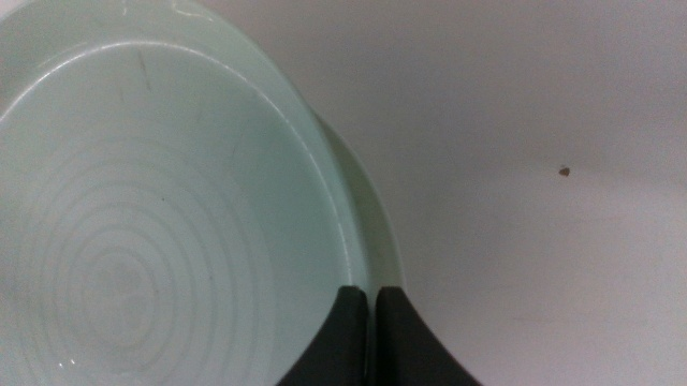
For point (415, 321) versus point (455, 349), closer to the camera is point (415, 321).
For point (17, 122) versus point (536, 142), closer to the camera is point (536, 142).
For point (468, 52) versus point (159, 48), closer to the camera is point (468, 52).
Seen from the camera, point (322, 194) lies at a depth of 0.165 m.
